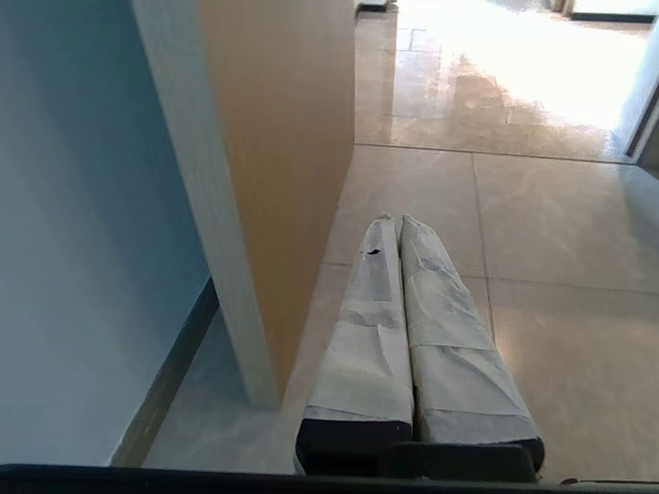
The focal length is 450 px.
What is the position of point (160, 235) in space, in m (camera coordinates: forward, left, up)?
(0.777, 0.287, 0.019)

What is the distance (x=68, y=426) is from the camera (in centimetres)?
58.7

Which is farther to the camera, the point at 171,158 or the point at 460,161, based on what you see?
the point at 460,161

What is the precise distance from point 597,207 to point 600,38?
1818 millimetres

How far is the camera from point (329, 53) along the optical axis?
3.245ft

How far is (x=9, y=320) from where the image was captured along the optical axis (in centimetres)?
48.8

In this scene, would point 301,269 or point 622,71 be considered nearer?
point 301,269

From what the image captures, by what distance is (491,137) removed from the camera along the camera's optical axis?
158.7cm

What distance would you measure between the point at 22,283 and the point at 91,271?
0.111 meters

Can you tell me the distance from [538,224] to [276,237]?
836 mm

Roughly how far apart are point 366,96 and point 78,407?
63.61 inches

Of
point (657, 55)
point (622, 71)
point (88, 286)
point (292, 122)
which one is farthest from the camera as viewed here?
point (622, 71)

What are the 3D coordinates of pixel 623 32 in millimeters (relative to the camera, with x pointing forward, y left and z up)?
(2543, -1740, 1271)

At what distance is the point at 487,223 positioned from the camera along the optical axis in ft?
3.973

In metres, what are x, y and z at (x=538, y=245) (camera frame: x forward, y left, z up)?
(1.130, -0.544, 0.003)

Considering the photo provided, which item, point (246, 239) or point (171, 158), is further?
point (171, 158)

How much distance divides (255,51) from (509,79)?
5.997ft

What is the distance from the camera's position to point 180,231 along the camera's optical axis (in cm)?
85.0

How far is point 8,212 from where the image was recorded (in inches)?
18.72

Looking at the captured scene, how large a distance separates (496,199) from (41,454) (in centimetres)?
119.0

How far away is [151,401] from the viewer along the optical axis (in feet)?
2.540

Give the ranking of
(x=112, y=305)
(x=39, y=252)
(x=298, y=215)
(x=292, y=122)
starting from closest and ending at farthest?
(x=39, y=252) < (x=112, y=305) < (x=292, y=122) < (x=298, y=215)

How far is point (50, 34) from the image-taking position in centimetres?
51.0
